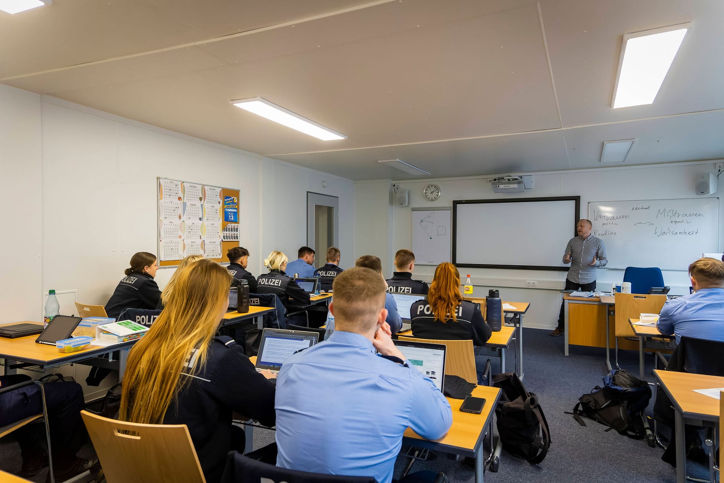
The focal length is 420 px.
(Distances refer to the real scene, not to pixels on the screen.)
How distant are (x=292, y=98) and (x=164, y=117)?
55.9 inches

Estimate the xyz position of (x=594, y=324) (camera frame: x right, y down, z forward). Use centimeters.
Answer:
(286, 102, 519)

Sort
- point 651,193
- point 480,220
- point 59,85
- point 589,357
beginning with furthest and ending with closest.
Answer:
point 480,220, point 651,193, point 589,357, point 59,85

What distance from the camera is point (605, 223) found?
21.7 feet

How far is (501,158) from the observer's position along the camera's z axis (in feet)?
19.7

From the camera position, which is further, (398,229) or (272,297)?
(398,229)

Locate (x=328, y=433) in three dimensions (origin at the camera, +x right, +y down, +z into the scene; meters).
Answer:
(-0.09, 0.52, 1.15)

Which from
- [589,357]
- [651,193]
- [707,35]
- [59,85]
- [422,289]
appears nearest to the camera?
[707,35]

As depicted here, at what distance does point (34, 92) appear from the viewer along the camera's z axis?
333cm

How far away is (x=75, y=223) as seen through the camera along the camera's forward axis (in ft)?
12.0

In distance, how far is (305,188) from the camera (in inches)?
269

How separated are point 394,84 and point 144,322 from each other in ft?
8.64

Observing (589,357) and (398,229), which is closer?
(589,357)

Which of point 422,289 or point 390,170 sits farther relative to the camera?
point 390,170

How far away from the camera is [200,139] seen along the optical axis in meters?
4.93

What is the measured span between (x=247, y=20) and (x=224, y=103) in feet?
5.03

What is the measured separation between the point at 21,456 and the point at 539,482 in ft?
10.8

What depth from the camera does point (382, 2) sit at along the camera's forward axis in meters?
2.02

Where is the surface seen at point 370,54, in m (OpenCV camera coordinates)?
(0.05, -1.17, 2.65)

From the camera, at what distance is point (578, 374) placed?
4.56 m

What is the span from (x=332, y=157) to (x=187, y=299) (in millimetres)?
4675

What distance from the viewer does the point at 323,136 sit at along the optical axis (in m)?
4.73

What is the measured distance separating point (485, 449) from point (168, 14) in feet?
10.5
